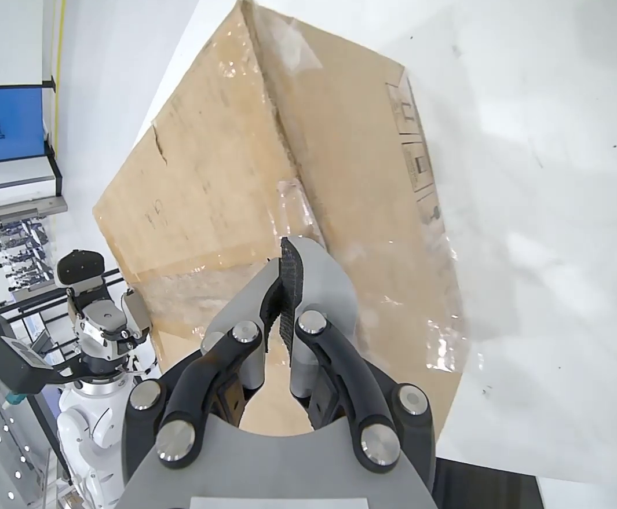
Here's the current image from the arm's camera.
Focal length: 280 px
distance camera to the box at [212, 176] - 5.7 in
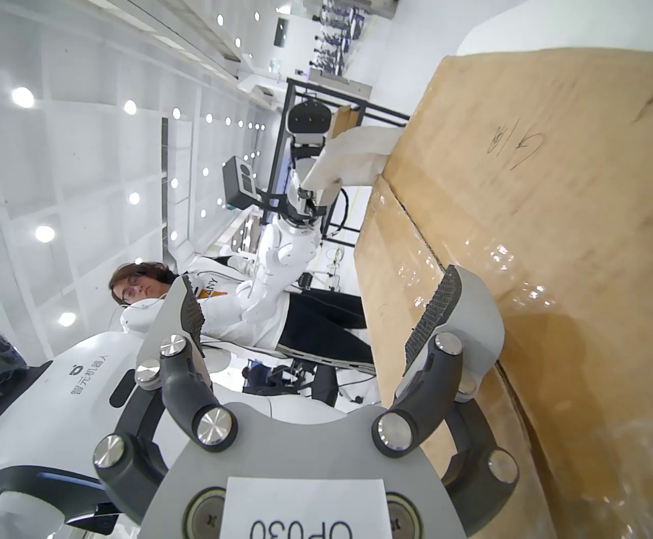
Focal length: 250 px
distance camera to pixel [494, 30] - 14.0 in
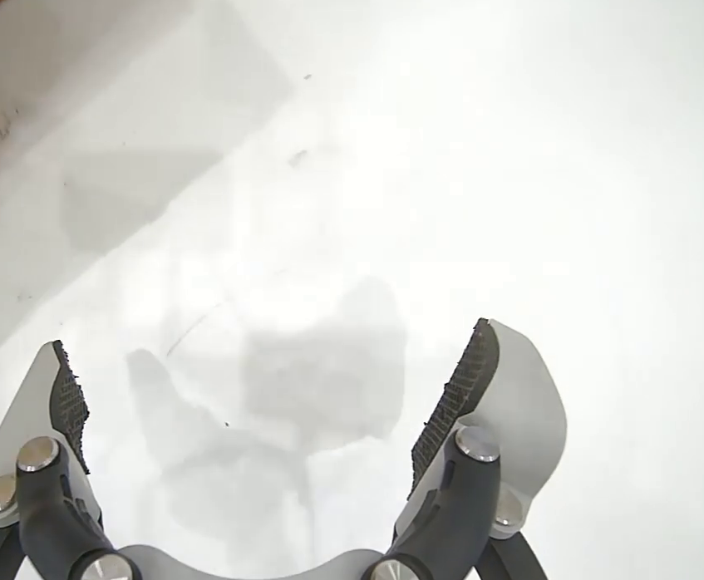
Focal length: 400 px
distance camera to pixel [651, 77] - 37.0 in
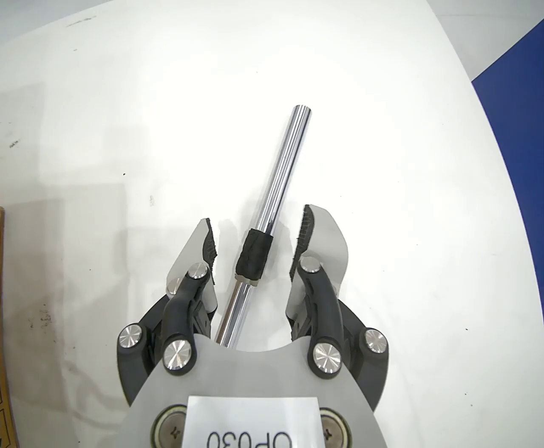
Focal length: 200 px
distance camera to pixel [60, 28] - 38.0 in
